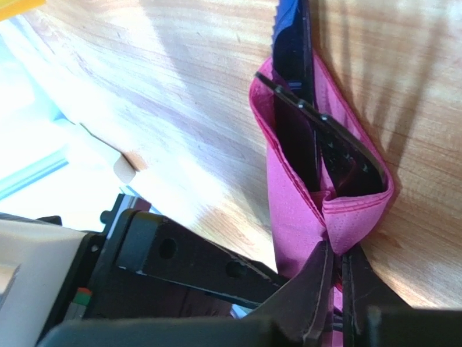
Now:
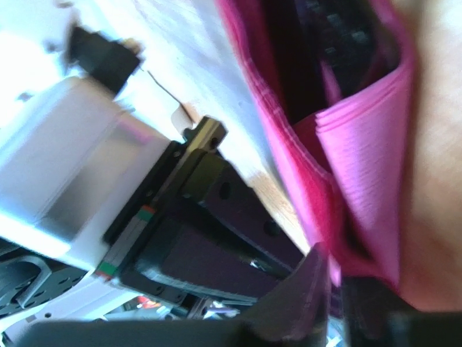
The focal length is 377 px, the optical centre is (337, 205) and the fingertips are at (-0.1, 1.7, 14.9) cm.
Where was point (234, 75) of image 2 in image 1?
[190, 123]
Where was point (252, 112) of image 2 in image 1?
[213, 153]
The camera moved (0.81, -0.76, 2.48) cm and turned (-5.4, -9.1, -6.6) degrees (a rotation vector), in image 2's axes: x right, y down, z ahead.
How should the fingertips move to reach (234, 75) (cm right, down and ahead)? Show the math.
Same point in image 1: (190, 123)
Lens distortion: small
Corrected for the turn = (190, 123) rotated by (5.4, 9.1, 6.6) degrees = (264, 77)
Shift in x = 264 - 234 = 30 px
Pixels from centre = 264 - 337 = -73 px
Depth = (focal length * move right - pixels from centre * move ahead) / shift = (377 * 0.81 - (-73) * 2.48) / 30 = (305.37 - (-181.04)) / 30 = 486.41 / 30 = 16.2 cm
Right of the camera = (x - centre x) * depth / focal length = (234 - 337) * 16.2 / 377 = -4.4 cm
Down from the camera = (y - centre y) * depth / focal length = (75 - 205) * 16.2 / 377 = -5.6 cm
Offset = (right, down, depth) - fingertips = (-4.4, -5.6, 16.2) - (-0.1, 1.7, 14.9) = (-4.3, -7.3, 1.3) cm
Between the fingers? no
